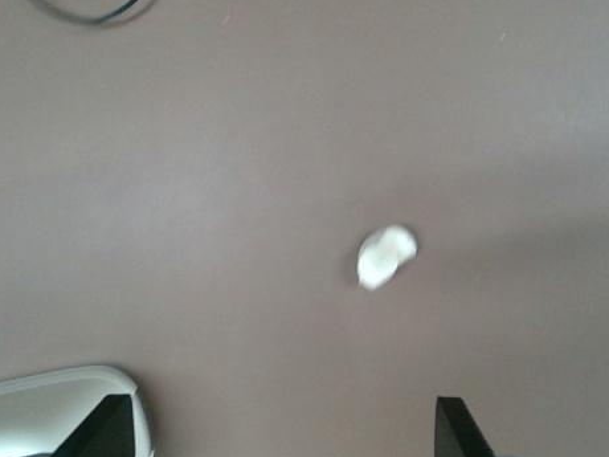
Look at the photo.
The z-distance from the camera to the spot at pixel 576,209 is 508 millimetres.
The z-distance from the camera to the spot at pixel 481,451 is 117 millimetres.
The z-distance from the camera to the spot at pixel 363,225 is 527 millimetres.
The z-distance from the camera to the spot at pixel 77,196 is 550 millimetres.
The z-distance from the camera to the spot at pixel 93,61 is 538 millimetres.
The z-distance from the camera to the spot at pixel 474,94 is 508 millimetres.
